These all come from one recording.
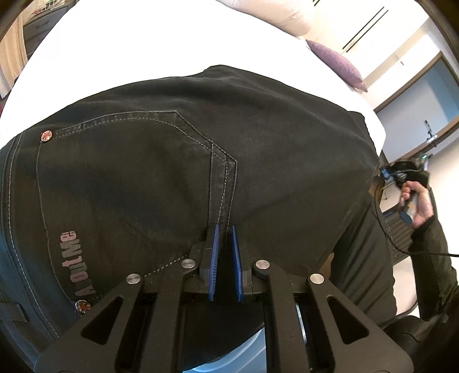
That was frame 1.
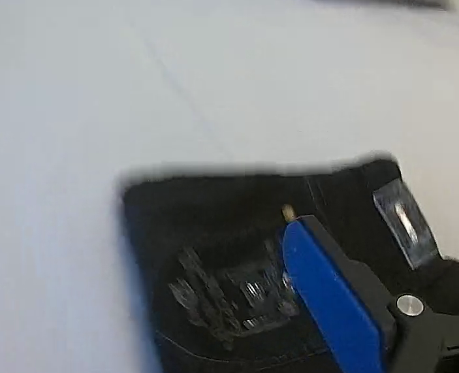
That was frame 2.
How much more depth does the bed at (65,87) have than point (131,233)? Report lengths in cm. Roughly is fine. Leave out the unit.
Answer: 16
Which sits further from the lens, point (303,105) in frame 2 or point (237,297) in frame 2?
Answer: point (303,105) in frame 2
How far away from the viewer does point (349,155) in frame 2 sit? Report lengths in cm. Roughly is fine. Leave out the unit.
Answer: 48
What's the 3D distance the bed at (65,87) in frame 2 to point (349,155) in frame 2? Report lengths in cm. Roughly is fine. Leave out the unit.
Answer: 39
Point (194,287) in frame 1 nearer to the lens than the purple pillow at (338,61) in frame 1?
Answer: Yes
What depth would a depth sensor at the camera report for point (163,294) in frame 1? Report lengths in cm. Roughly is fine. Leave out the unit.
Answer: 6
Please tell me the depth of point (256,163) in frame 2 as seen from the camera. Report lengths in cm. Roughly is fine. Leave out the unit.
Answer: 45
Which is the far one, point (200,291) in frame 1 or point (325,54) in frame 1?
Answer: point (325,54) in frame 1
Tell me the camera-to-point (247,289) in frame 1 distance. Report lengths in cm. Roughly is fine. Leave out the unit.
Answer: 7
